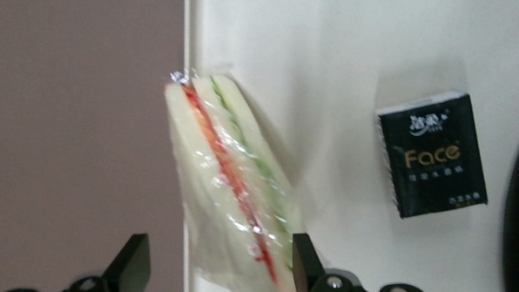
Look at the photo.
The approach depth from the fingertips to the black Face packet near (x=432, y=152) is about 5.1 centimetres.
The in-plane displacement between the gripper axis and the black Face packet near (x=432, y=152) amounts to 12.3 centimetres to the right and 3.2 centimetres up.
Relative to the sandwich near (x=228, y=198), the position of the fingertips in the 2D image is lower.
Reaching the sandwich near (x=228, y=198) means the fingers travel 0.1 centimetres to the right, 0.9 centimetres up and 3.7 centimetres forward.
